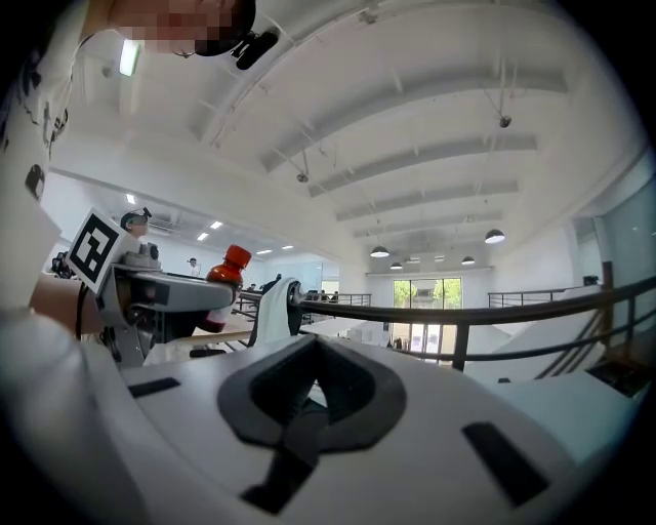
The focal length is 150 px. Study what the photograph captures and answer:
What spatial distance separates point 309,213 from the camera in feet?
14.578

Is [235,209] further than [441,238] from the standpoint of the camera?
No

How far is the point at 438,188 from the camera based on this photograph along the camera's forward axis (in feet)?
11.414

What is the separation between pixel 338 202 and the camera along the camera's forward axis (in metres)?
4.622

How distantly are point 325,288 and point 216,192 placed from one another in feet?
15.497

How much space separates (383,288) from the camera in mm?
6570

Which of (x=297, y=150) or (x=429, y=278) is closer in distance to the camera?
(x=297, y=150)

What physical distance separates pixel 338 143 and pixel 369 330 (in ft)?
24.426

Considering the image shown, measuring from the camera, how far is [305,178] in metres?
2.542

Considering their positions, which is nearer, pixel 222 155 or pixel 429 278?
pixel 222 155

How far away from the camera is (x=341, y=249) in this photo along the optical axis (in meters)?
5.605

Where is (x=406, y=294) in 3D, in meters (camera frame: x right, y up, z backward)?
(3.466, -1.427, -6.046)

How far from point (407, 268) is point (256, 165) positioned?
643.5 cm

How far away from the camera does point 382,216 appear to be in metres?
5.045

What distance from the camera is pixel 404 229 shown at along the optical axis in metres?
5.241

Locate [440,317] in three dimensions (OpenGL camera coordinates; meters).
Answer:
(0.572, -0.278, -0.638)

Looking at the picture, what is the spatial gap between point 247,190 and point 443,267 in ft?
23.685
